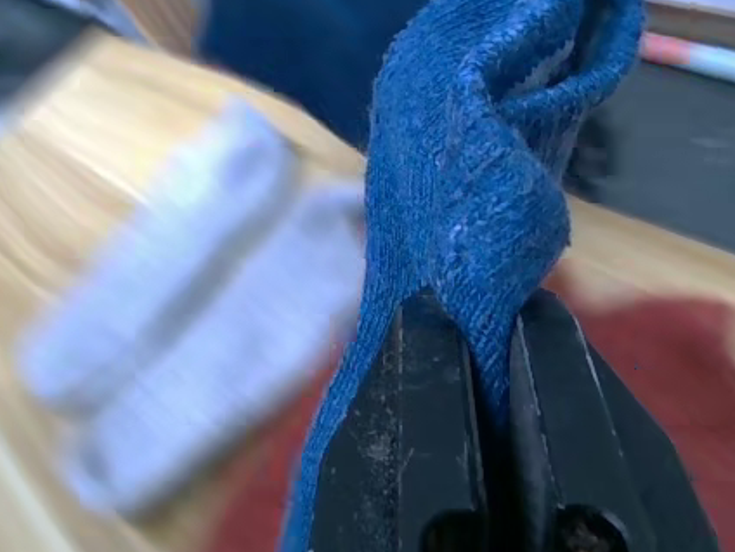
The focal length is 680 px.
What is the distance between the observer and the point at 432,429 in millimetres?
65

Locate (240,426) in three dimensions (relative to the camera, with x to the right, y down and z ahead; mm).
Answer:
(-56, 67, 311)

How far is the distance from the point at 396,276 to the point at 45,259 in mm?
397

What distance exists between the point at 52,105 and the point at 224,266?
0.969 ft

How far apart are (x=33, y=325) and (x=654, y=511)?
423mm

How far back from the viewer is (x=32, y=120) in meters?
0.560

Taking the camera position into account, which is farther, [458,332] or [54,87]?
[54,87]

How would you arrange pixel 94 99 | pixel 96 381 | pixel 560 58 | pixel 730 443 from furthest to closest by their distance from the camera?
pixel 94 99
pixel 96 381
pixel 730 443
pixel 560 58

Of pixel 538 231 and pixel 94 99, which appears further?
pixel 94 99

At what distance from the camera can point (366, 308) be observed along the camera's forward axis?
121 millimetres

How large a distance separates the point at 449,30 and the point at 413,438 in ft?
0.244

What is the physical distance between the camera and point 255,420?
313mm

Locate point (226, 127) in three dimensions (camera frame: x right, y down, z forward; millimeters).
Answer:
(-80, -85, 388)

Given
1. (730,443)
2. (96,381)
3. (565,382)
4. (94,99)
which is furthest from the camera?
(94,99)

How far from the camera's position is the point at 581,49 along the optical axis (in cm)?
10.5

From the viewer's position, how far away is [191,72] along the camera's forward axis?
49.6 centimetres

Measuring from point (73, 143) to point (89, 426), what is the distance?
0.832ft

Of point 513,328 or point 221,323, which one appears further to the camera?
point 221,323

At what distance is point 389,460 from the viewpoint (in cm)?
6.5

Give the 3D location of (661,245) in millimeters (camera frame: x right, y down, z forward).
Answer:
(128, -13, 285)

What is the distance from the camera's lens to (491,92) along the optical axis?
3.77 inches

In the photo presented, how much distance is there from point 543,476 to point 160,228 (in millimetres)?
345

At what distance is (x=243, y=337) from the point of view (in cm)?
33.1
